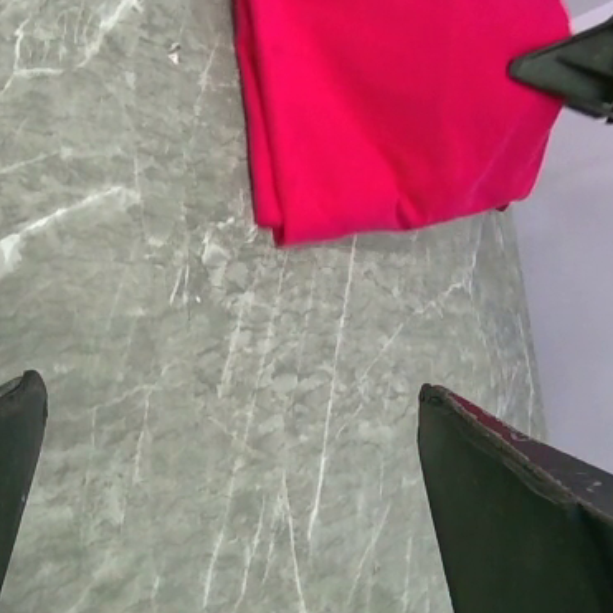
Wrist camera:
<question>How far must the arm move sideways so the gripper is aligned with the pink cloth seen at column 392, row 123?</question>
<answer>10.4 cm right or so.</answer>
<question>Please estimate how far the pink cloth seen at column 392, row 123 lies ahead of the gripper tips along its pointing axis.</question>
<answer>The pink cloth seen at column 392, row 123 is 34.0 cm ahead.</answer>
